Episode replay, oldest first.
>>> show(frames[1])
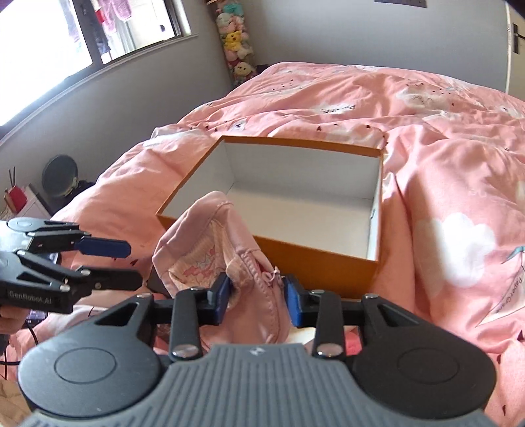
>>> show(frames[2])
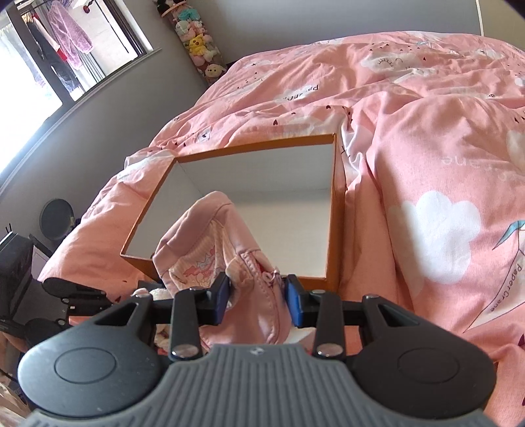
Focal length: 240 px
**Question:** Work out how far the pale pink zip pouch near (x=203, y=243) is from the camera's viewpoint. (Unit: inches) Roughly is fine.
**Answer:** 6 in

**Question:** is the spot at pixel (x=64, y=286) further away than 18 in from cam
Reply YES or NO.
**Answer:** NO

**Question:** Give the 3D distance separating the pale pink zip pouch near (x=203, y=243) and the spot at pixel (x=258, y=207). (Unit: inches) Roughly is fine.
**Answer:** 12 in

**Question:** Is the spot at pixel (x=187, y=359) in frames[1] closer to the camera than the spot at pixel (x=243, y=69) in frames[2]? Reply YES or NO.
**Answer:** YES

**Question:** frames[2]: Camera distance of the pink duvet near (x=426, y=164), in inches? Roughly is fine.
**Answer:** 9 in

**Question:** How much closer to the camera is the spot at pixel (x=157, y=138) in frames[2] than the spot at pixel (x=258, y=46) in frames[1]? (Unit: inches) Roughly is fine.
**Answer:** 43 in

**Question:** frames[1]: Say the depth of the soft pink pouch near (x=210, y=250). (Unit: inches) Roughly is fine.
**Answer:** 6 in

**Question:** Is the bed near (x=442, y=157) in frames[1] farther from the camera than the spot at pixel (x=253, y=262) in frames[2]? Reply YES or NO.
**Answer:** YES

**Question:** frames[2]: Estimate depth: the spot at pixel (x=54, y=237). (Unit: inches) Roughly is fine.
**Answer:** 41 in

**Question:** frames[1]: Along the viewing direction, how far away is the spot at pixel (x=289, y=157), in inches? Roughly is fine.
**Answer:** 17 in

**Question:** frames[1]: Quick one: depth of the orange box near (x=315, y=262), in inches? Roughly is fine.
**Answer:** 10 in

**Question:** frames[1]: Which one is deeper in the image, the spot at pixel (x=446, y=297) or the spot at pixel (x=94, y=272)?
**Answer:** the spot at pixel (x=446, y=297)

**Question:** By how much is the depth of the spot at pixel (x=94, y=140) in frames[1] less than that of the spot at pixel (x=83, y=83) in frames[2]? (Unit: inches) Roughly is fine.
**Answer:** 26 in

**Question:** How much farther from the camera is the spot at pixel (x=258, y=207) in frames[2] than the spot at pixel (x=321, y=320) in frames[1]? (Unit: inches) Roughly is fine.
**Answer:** 15 in

